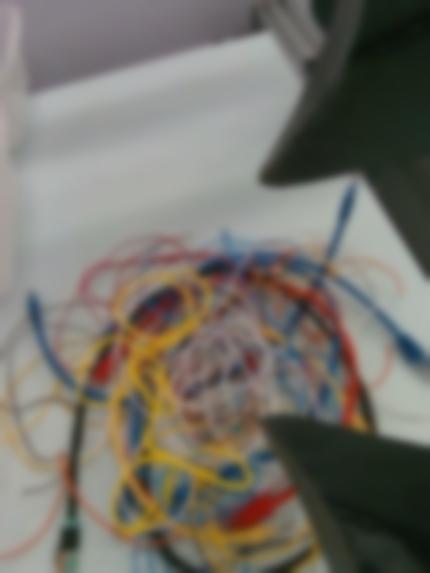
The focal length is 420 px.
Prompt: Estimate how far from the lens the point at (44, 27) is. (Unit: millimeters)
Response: 693 mm

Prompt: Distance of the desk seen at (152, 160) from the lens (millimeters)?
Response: 548 mm

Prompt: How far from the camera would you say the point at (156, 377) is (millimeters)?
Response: 337 mm

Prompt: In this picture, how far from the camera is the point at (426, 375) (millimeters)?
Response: 339 mm

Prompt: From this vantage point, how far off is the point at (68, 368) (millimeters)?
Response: 395 mm

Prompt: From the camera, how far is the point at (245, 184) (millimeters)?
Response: 498 mm

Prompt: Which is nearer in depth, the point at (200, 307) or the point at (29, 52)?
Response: the point at (200, 307)

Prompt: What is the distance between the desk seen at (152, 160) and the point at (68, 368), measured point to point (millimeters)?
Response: 289 mm

